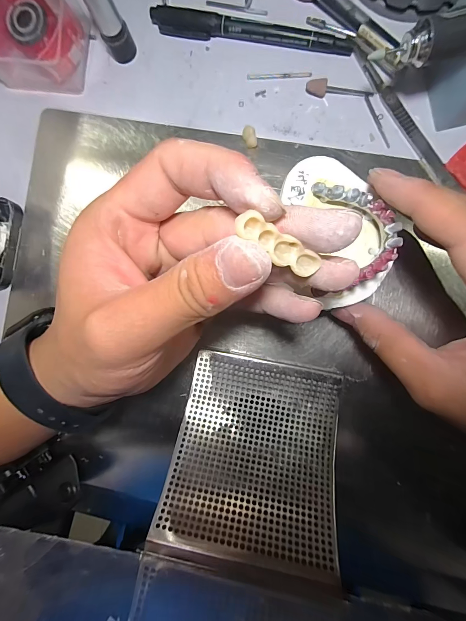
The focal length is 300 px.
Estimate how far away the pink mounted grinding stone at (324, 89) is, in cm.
19.8
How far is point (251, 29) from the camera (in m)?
0.197
